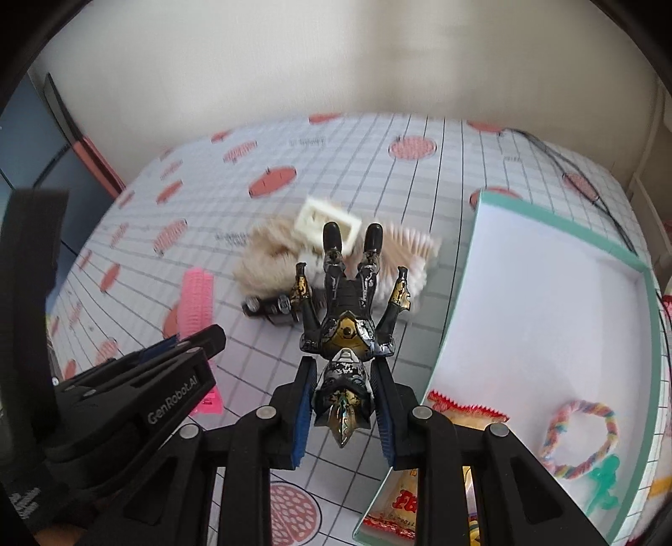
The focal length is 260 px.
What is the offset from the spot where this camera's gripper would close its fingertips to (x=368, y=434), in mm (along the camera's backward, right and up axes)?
(-32, 19, -59)

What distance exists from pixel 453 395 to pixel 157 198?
621 mm

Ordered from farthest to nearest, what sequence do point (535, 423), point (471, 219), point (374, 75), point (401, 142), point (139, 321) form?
point (374, 75)
point (401, 142)
point (139, 321)
point (471, 219)
point (535, 423)

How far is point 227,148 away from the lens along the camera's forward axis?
1.480ft

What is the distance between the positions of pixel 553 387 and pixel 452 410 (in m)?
0.093

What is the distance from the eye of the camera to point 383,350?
115mm

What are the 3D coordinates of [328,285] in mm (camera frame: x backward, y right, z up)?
(-124, -6, 5)

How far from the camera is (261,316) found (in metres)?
0.196

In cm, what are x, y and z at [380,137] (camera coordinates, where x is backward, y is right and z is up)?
(-33.4, 6.0, 24.0)

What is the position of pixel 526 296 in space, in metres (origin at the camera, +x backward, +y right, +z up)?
(-0.176, 0.155, 0.000)

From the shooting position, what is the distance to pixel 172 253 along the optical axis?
1.017 ft

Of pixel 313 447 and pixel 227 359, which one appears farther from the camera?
pixel 227 359

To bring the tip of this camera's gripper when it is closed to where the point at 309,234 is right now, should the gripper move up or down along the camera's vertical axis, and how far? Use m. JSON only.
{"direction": "up", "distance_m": 0.084}

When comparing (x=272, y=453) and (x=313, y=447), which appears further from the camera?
(x=313, y=447)

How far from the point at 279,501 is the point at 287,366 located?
11.1 cm

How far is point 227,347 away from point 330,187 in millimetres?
215

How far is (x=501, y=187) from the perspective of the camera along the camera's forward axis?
0.242 m

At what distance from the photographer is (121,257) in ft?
1.189

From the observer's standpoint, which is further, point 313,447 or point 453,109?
point 453,109

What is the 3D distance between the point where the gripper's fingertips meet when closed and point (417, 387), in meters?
0.073

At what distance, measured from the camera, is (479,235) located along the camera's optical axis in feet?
0.694

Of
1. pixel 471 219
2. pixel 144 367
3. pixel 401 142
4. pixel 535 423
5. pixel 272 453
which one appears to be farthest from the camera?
pixel 401 142

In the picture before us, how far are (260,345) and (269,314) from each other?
0.037 m

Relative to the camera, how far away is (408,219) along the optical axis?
245mm

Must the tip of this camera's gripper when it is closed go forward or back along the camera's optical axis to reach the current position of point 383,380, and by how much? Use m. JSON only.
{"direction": "back", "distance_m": 0.030}

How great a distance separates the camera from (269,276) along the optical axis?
0.665 feet

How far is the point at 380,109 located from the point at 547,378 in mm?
525
